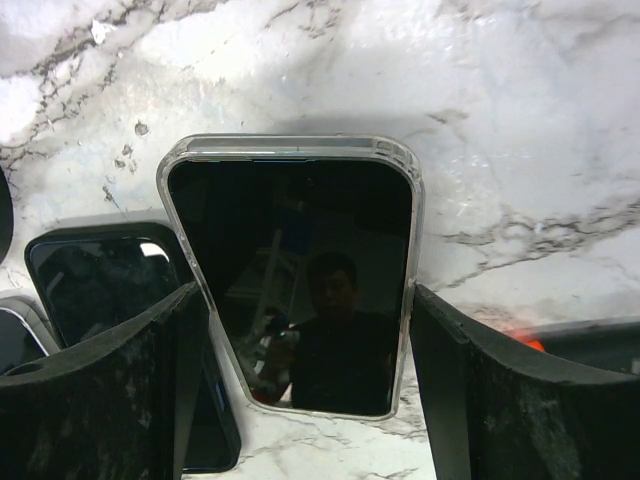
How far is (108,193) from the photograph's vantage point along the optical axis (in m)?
0.174

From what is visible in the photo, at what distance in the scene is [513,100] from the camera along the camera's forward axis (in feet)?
0.471

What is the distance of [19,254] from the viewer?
19.1 centimetres

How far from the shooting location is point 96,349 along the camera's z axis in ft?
0.277

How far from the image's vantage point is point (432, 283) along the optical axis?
17.6 centimetres

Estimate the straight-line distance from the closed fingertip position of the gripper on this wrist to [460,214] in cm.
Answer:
7.1

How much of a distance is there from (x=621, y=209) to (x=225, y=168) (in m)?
0.154

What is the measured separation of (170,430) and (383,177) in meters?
0.091

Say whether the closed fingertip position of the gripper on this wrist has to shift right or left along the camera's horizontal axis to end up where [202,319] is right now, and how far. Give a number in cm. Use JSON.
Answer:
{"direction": "left", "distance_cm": 3.6}

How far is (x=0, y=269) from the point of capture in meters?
0.196

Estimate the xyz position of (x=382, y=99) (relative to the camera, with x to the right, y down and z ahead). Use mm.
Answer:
(22, -54, 148)

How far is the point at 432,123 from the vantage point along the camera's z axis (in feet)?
0.491

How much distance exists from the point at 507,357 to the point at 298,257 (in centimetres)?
7.1

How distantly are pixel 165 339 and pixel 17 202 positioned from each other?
13.4 cm

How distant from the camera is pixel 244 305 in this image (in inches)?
5.76

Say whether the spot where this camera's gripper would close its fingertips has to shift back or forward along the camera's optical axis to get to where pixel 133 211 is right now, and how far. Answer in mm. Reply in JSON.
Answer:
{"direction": "forward", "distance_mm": 27}

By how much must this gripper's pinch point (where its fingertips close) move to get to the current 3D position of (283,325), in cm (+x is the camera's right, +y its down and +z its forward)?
(-0.9, 1.2, 0.2)

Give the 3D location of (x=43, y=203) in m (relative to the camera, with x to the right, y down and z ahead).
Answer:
(-0.129, -0.018, 0.179)

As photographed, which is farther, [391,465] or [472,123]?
[391,465]

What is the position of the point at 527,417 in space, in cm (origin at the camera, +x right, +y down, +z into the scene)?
(3.2, 2.7, 6.0)

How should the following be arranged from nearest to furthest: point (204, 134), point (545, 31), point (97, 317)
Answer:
1. point (545, 31)
2. point (204, 134)
3. point (97, 317)

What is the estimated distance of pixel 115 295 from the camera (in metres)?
0.181

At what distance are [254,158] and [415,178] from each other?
0.149 ft

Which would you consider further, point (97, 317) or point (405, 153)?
point (97, 317)

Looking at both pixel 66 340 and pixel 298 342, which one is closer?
pixel 298 342

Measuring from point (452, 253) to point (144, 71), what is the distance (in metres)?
0.146

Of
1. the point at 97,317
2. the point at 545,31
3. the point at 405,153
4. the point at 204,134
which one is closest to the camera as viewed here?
the point at 405,153
